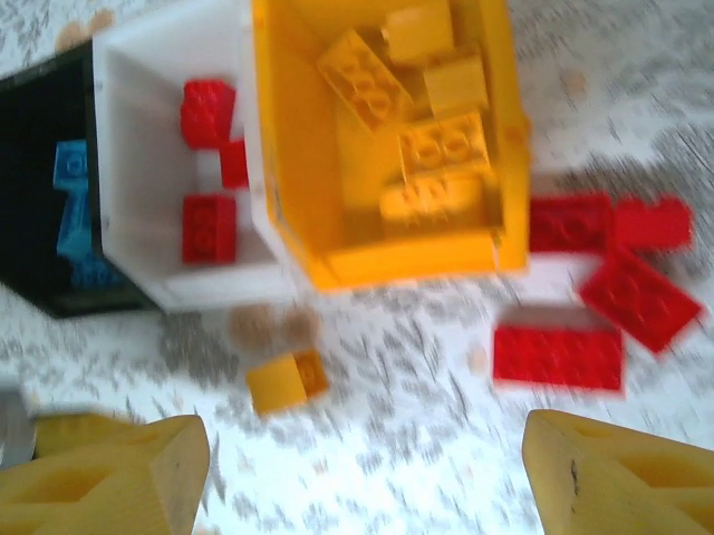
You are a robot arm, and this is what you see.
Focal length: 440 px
Distance (the orange bin located at <281, 167>, the point at <83, 415>) = 7.4 inches.
straight-line distance the point at <629, 461> to the point at <77, 117> = 16.5 inches.
distant one of the orange bin located at <281, 167>, the point at <77, 117> = The point at <77, 117>.
lens-to-point at <507, 344> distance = 9.2 inches.
the point at <629, 461> z distance from camera = 2.7 inches.
the point at <52, 385> depth from viewpoint = 15.6 inches.
the point at <582, 302> distance from viewpoint = 9.4 inches.
the point at <263, 174> distance to camera = 8.8 inches.
